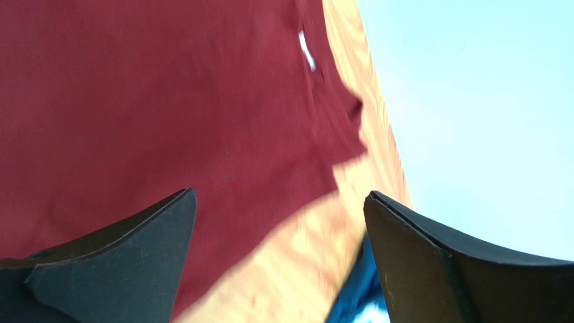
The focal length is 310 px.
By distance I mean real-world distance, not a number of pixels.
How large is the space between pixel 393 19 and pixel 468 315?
276 millimetres

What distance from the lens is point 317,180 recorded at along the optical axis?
0.302 metres

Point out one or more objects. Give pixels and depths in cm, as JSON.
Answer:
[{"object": "small white tag", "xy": [305, 48], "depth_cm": 24.7}]

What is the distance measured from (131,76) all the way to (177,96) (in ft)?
0.092

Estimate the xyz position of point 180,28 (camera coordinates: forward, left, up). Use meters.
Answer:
(0.170, 0.060, 0.075)

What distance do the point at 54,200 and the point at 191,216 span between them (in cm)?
6.8

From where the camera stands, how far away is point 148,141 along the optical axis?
0.567 ft

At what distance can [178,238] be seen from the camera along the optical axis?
4.92 inches

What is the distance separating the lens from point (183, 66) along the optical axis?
17.7cm

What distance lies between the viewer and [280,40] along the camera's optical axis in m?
0.226

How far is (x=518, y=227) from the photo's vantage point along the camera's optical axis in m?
0.407

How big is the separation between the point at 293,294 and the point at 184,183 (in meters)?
0.193

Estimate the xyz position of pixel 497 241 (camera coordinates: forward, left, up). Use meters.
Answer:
(0.460, -0.316, -0.121)

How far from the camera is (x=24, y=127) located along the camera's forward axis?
0.131 metres

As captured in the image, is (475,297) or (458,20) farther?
(458,20)

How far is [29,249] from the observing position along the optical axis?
14.0cm

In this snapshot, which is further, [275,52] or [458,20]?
[458,20]

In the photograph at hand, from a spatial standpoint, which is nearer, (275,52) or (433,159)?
(275,52)
